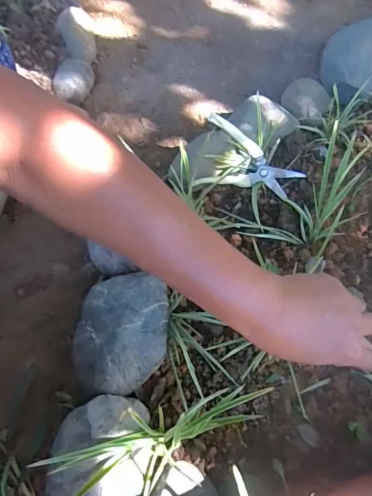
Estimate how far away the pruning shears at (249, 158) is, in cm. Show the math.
Opposite edges: (213, 156), (305, 178)
Real size parallel to the image plane ≈ 14.7 cm
Size in pixels = √((305 − 213)² + (178 − 156)²) = 95 px
Focal length ≈ 400 px
Depth = focal length × real size ÷ size in pixels = 400 × 14.7 ÷ 95 = 61.9 cm
